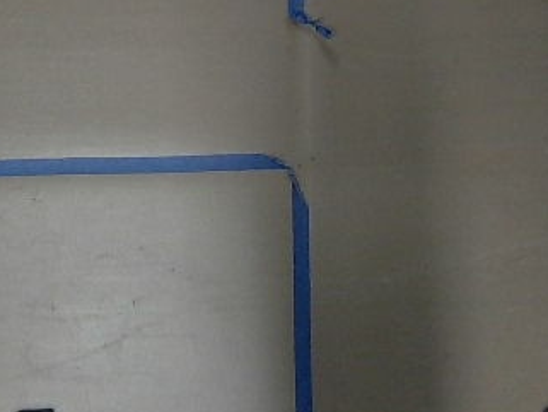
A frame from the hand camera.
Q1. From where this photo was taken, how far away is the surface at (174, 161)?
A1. 47.2 centimeters, roughly.

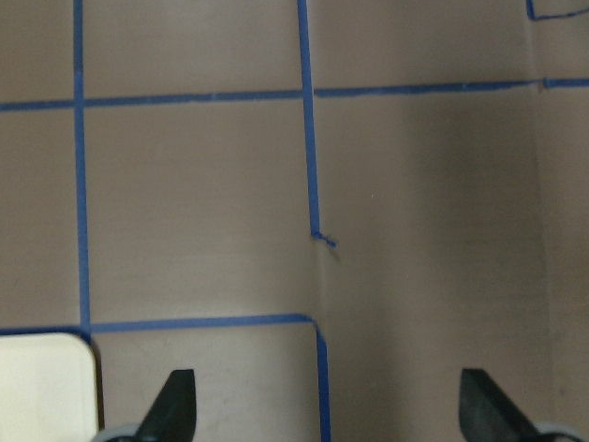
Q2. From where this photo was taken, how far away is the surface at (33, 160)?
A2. 45.6 centimeters, roughly.

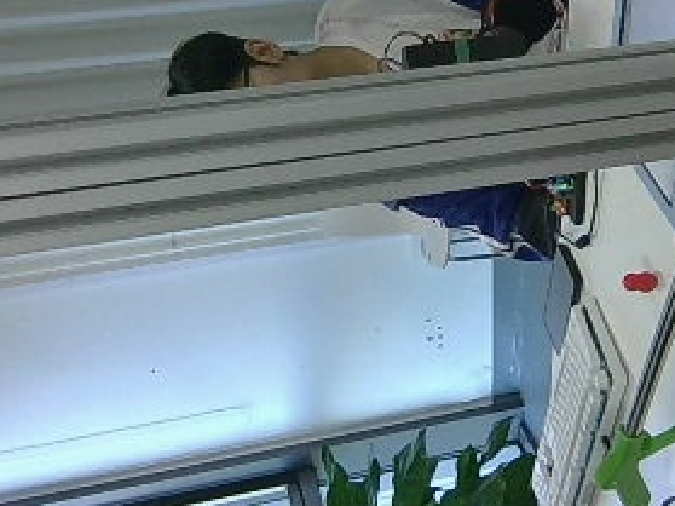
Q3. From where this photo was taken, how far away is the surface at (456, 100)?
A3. 56.3 centimeters, roughly.

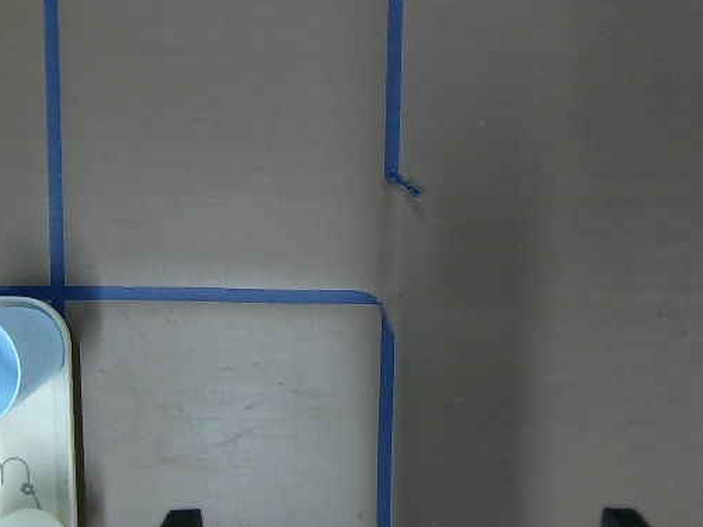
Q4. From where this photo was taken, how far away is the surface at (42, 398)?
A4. 48.0 centimeters, roughly.

